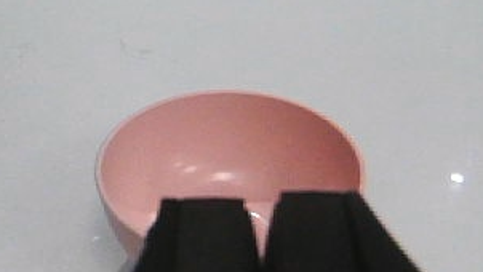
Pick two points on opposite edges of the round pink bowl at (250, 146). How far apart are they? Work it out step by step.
Actual size ≈ 13.3 cm
Edges: (96, 175), (361, 165)
Size in the image = sqrt((361 - 96)^2 + (175 - 165)^2) = 265 px
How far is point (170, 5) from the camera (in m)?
0.686
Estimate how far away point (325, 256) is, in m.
0.103
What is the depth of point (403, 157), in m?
0.497
